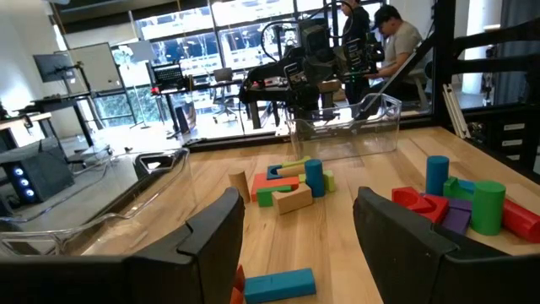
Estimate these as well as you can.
camera depth of the surface at (48, 134) ... 300 centimetres
the surface at (424, 258) distance from viewpoint ... 6 centimetres
the surface at (83, 60) range from camera ... 318 centimetres
the surface at (263, 145)/the surface at (196, 28) farther from lens ... The surface at (196, 28)
farther from camera (the surface at (129, 231) vs the surface at (504, 183)) ... The surface at (129, 231)
